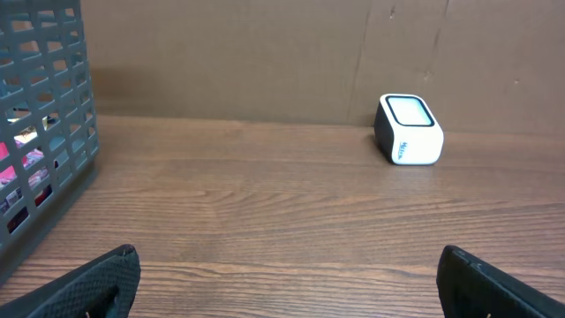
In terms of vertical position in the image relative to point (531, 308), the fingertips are further up.
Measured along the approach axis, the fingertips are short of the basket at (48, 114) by 8 inches.
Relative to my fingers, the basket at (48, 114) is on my left.
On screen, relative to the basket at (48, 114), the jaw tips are lower.
